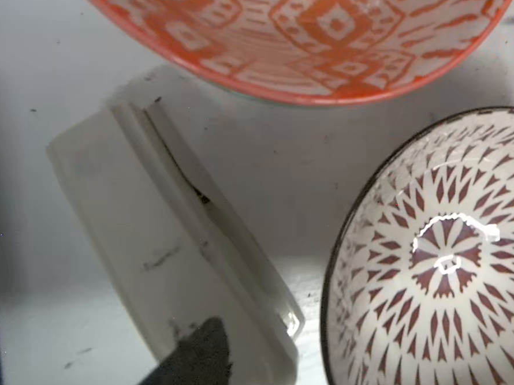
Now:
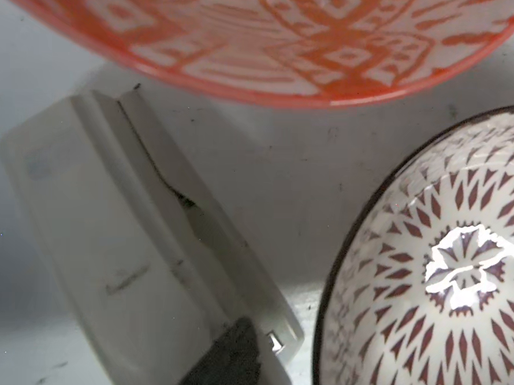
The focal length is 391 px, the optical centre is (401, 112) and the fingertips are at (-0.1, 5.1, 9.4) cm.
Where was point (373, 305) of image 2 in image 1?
[367, 285]
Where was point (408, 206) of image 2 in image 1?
[395, 198]
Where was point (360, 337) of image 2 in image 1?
[356, 312]
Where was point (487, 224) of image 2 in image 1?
[464, 215]
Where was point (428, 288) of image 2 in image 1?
[414, 273]
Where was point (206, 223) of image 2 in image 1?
[220, 216]
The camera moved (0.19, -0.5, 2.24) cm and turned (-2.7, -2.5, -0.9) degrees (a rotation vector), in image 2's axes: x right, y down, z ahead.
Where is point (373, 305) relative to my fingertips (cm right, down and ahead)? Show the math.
Match in image 1: (367, 285)
Lens distortion: small
Corrected for the turn = (367, 285) rotated by (2.7, 2.5, 0.9) degrees = (382, 263)
Shift in y = 263 - 305 = -42 px
Pixels from centre = 263 - 112 = 151 px
Depth = (focal length * move down - pixels from centre * move ahead) / shift = (391 * (-0.5) - 151 * 2.24) / (-42) = (-195.5 - 338.24) / (-42) = -533.74 / (-42) = 12.7 cm
Right of the camera ≈ -0.9 cm
Down from the camera ≈ 5.9 cm
Offset = (right, down, depth) - fingertips = (-0.9, 5.9, 12.7) - (-0.1, 5.1, 9.4) = (-0.8, 0.8, 3.3) cm
Between the fingers? no
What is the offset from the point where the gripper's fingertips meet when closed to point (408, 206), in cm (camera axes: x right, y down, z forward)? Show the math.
Match in image 1: (395, 198)
Lens distortion: small
Corrected for the turn = (395, 198) rotated by (2.7, 2.5, 0.9) degrees = (411, 179)
Shift in y = 179 - 206 = -27 px
Pixels from centre = 179 - 112 = 67 px
Depth = (focal length * move down - pixels from centre * move ahead) / shift = (391 * (-0.5) - 67 * 2.24) / (-27) = (-195.5 - 150.08) / (-27) = -345.58 / (-27) = 12.8 cm
Right of the camera ≈ 0.2 cm
Down from the camera ≈ 2.9 cm
Offset = (right, down, depth) - fingertips = (0.2, 2.9, 12.8) - (-0.1, 5.1, 9.4) = (0.3, -2.2, 3.4) cm
Between the fingers? no
